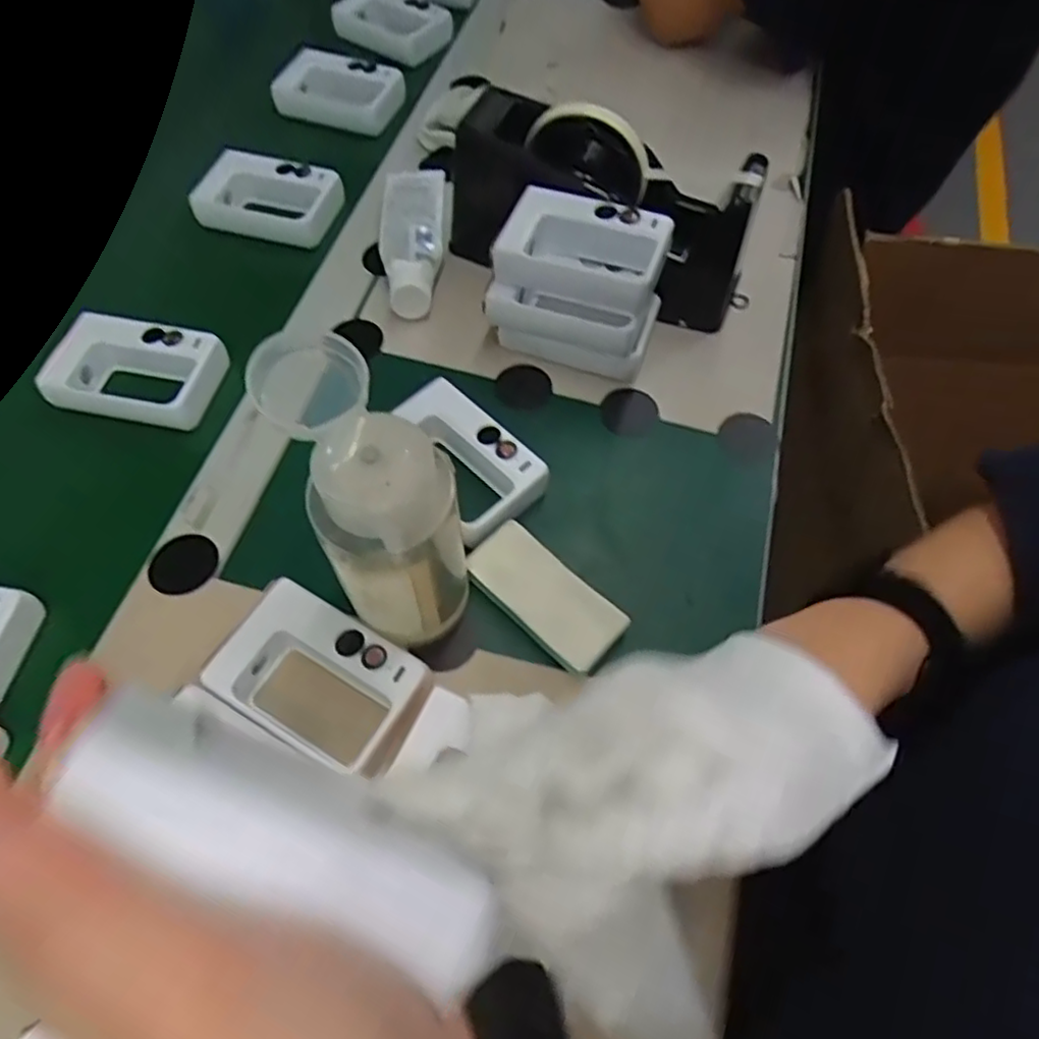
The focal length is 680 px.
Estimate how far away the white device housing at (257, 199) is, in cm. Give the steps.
Opposite edges: (197, 184), (338, 213)
Physical size ≈ 11.0 cm
Size in pixels = √((338 − 197)² + (213 − 184)²) = 144 px
Distance from the camera = focal length × physical size ÷ size in pixels = 680 × 11.0 ÷ 144 = 51.9 cm
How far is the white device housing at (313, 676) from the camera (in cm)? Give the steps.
Opposite edges: (230, 635), (394, 737)
Physical size ≈ 9.6 cm
Size in pixels = √((394 − 230)² + (737 − 635)²) = 193 px
Distance from the camera = focal length × physical size ÷ size in pixels = 680 × 9.6 ÷ 193 = 33.8 cm
